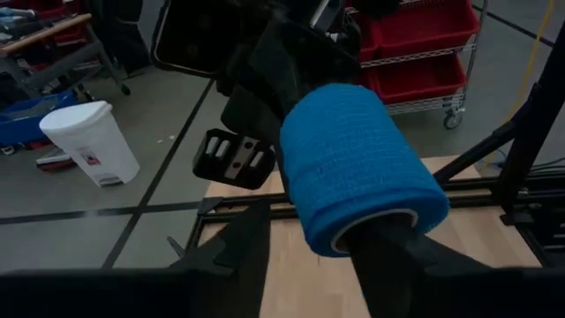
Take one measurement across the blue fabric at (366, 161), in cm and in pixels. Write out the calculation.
Real span ≈ 4.0 cm
Endpoints: (290, 190), (409, 146)
Apparent span = √((409 − 290)² + (190 − 146)²) = 127 px
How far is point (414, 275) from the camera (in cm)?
6.2
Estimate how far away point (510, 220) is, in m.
0.604
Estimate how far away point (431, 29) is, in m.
1.793
